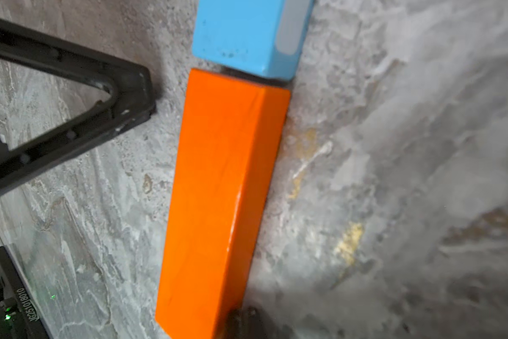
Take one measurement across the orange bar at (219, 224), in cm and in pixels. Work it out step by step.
Real size ≈ 2.9 cm
Endpoints: (169, 213), (257, 233)
Size in the image = √((257 − 169)² + (233 − 213)²) = 90 px
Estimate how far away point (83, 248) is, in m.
0.18
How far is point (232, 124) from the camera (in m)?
0.07
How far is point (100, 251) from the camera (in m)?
0.17
